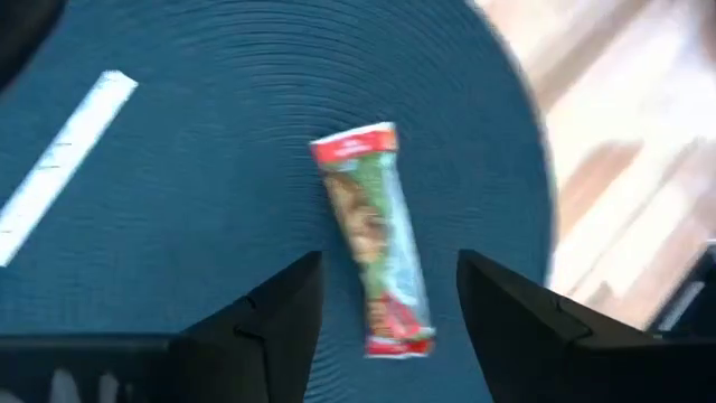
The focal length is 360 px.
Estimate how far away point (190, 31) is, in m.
0.17
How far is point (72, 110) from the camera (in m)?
0.15
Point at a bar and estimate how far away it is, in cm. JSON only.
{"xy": [375, 240], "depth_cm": 19.1}
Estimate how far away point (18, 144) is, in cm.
15.0
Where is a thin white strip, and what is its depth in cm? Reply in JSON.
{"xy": [67, 158], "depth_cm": 15.6}
